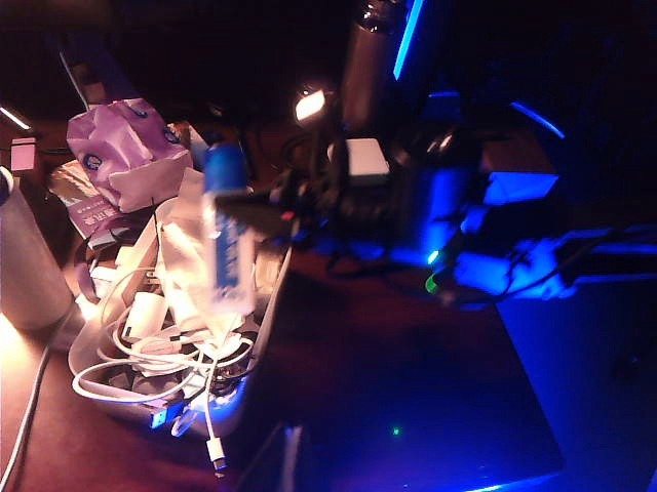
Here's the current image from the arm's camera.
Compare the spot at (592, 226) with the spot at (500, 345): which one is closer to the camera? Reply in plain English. Of the spot at (592, 226) and the spot at (500, 345), the camera is closer to the spot at (592, 226).
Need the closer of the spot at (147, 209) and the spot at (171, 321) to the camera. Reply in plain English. Of the spot at (147, 209) and the spot at (171, 321), the lower depth value goes to the spot at (171, 321).
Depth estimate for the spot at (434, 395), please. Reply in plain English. The picture puts the spot at (434, 395) at a depth of 51.4 cm.
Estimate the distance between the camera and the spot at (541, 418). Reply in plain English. The spot at (541, 418) lies at roughly 51.4 cm from the camera.
